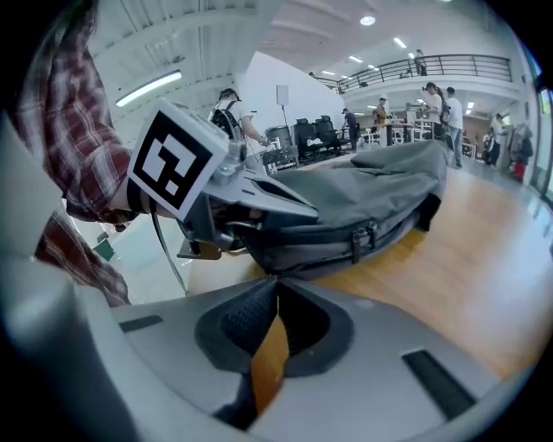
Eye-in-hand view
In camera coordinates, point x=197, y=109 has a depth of 3154 mm.
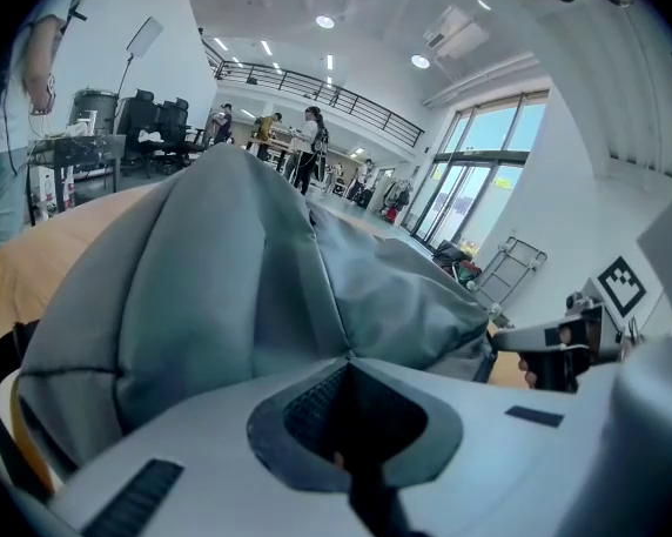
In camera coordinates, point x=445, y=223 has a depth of 3787 mm.
